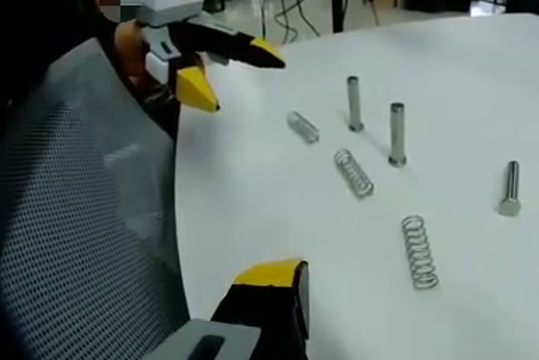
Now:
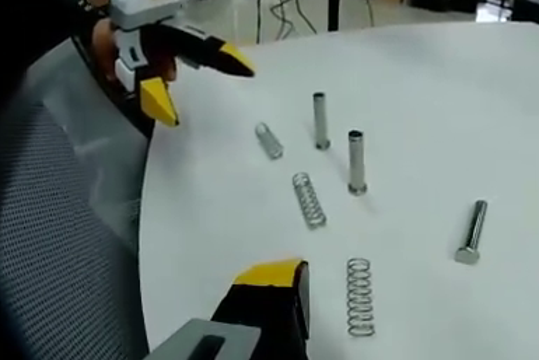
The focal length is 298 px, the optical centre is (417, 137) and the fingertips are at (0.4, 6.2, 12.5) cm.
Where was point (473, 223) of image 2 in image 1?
[510, 180]
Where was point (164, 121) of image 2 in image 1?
[204, 107]
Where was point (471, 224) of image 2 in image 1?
[508, 181]
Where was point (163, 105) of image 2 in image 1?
[202, 91]
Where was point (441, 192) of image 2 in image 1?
[475, 158]
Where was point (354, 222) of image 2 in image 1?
[399, 189]
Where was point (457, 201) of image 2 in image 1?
[489, 165]
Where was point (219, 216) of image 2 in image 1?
[262, 198]
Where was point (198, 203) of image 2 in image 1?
[235, 192]
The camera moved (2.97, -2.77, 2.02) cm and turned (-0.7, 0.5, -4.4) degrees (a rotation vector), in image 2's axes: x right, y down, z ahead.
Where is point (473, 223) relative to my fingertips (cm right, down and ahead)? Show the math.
In image 1: (510, 180)
Lens distortion: small
With the camera's turn undone = (510, 180) rotated by (0.7, -0.5, 4.4) degrees = (504, 183)
Shift in y = 183 - 223 = -40 px
Pixels from centre = 183 - 137 = 46 px
Depth = (focal length * move down - pixels from centre * move ahead) / shift = (298 * (-2.77) - 46 * 2.02) / (-40) = (-825.46 - 92.92) / (-40) = -918.38 / (-40) = 23.0 cm
Right of the camera ≈ 4.5 cm
Down from the camera ≈ 6.9 cm
From the fingertips = (right, down, depth) - fingertips = (4.5, 6.9, 23.0) - (0.4, 6.2, 12.5) = (4.1, 0.7, 10.5) cm
Between the fingers? no
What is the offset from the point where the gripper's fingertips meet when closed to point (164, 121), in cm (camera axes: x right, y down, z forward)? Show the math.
In image 1: (204, 107)
Lens distortion: too large to triangulate
Estimated depth ≈ 16.7 cm
Right of the camera ≈ -19.5 cm
Down from the camera ≈ -1.3 cm
From the fingertips = (right, down, depth) - fingertips = (-19.5, -1.3, 16.7) - (0.4, 6.2, 12.5) = (-19.9, -7.5, 4.2) cm
Between the fingers? no
